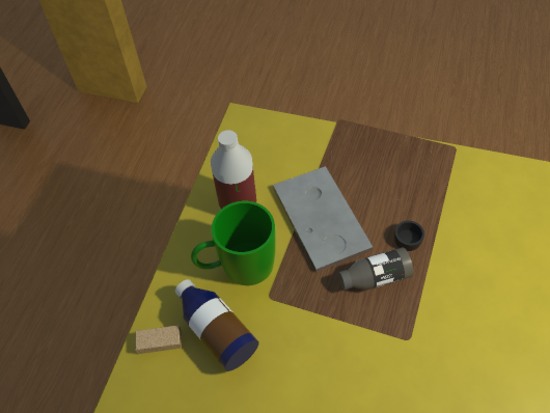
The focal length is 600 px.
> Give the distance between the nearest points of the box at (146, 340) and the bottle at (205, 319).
12 millimeters
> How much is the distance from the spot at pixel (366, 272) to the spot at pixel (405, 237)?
129 millimeters
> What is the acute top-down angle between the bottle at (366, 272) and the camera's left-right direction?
16 degrees
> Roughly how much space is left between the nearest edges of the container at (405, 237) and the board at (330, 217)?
41 millimeters
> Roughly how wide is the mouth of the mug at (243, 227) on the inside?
89 millimeters
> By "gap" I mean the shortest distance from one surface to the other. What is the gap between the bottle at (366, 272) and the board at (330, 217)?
23 millimeters
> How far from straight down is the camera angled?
34 degrees
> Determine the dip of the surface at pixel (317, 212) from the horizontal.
0 degrees
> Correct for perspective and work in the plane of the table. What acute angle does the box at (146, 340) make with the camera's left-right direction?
7 degrees
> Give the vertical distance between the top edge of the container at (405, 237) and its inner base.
21 millimeters
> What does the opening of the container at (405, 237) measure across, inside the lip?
42 millimeters
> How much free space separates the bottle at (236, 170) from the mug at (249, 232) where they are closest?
38 millimeters
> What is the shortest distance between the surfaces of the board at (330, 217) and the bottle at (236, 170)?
37 millimeters
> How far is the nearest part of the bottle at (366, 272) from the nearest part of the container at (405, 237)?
14 millimeters
